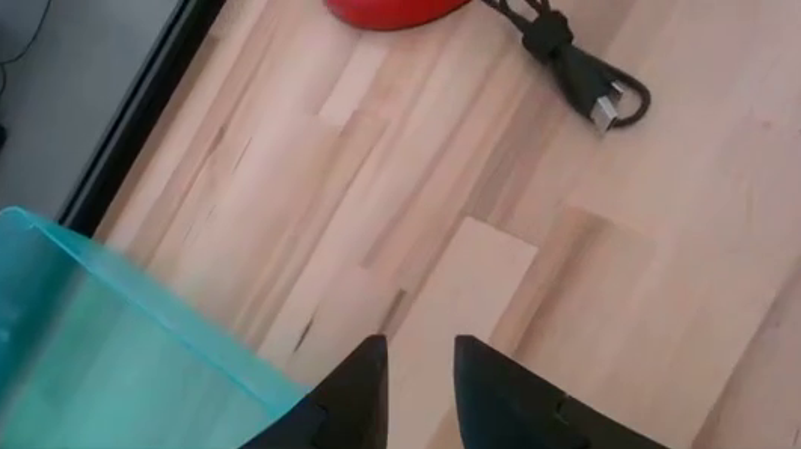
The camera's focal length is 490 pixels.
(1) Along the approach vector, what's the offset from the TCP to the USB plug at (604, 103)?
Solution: about 146 millimetres
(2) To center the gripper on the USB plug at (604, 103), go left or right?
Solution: right
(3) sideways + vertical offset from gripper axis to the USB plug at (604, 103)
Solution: 95 millimetres to the right / 54 millimetres up
